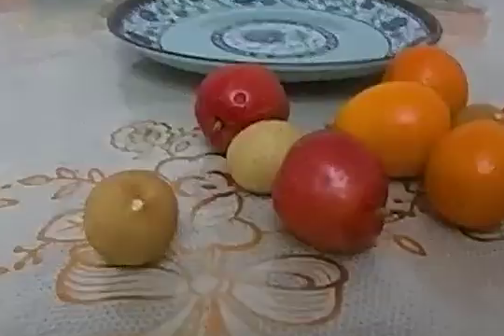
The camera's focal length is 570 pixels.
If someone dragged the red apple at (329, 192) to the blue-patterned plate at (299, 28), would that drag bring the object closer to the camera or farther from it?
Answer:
farther
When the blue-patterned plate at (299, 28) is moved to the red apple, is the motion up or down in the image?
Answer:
down
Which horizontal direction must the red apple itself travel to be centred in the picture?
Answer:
left
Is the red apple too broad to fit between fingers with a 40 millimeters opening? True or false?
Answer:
false
